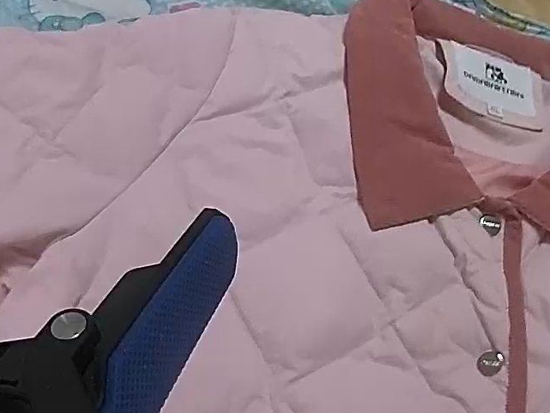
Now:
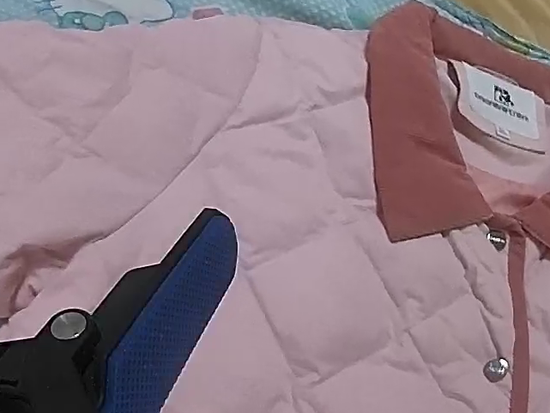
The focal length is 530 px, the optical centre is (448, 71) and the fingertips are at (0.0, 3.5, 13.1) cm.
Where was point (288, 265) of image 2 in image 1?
[262, 256]
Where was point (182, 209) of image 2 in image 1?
[155, 204]
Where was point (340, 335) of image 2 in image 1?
[319, 329]
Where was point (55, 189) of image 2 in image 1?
[27, 188]
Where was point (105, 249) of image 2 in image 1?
[73, 246]
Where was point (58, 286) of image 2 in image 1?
[28, 284]
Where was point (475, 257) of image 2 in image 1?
[466, 243]
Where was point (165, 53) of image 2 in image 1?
[138, 49]
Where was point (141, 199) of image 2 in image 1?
[109, 194]
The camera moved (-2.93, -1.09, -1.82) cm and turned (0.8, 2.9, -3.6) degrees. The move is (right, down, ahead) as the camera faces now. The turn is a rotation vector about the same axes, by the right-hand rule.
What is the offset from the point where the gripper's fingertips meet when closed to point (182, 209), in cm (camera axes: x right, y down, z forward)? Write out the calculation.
Match in image 1: (155, 204)
Lens distortion: too large to triangulate
Depth ≈ 24.5 cm
Right of the camera ≈ -13.9 cm
Down from the camera ≈ 7.2 cm
From the fingertips = (right, down, depth) - fingertips = (-13.9, 7.2, 24.5) - (0.0, 3.5, 13.1) = (-13.9, 3.7, 11.4) cm
Would the fingertips close on that exact spot? no
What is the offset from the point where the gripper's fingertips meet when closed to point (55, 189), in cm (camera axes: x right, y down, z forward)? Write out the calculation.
Match in image 1: (27, 188)
Lens distortion: too large to triangulate
Depth ≈ 19.9 cm
Right of the camera ≈ -18.9 cm
Down from the camera ≈ 5.7 cm
From the fingertips = (right, down, depth) - fingertips = (-18.9, 5.7, 19.9) - (0.0, 3.5, 13.1) = (-18.9, 2.2, 6.8) cm
Would the fingertips close on that exact spot? no
